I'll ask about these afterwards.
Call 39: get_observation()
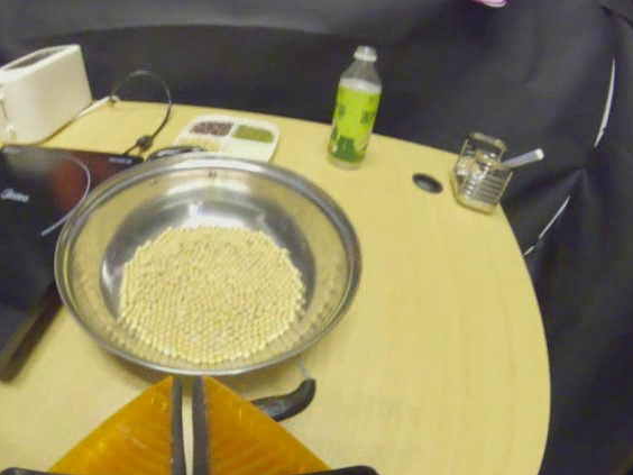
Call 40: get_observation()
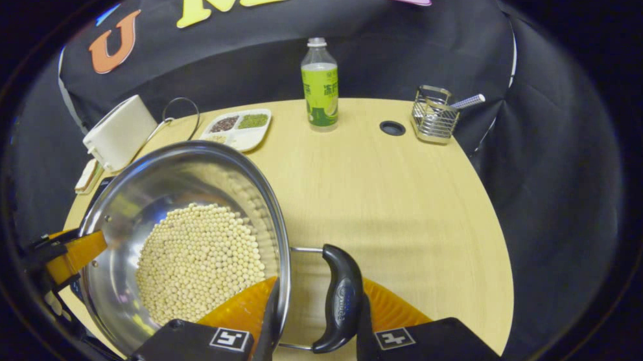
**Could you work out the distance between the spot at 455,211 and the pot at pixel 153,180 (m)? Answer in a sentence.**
The distance separating the spot at 455,211 and the pot at pixel 153,180 is roughly 0.436 m.

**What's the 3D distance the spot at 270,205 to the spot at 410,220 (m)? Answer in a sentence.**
Measured point to point, the spot at 270,205 and the spot at 410,220 are 0.222 m apart.

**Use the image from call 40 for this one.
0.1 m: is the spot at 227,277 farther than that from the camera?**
yes

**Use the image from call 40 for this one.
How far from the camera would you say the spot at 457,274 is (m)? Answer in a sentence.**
The camera's distance to the spot at 457,274 comes out to 0.210 m.

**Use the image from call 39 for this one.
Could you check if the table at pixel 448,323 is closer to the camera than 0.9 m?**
yes

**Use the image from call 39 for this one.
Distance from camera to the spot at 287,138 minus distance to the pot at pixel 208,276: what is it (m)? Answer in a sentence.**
Compared with the pot at pixel 208,276, the spot at 287,138 is farther from the lens by 0.266 m.

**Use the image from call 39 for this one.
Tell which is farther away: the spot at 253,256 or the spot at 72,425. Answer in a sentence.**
Given the spot at 253,256 and the spot at 72,425, the farther one from the lens is the spot at 253,256.

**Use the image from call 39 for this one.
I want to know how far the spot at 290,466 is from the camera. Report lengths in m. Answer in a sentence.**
Judging by eye, the spot at 290,466 is 0.083 m from the camera.

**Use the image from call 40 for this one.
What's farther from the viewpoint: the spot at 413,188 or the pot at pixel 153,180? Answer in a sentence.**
Looking at the spot at 413,188 and the pot at pixel 153,180, the one further back is the spot at 413,188.

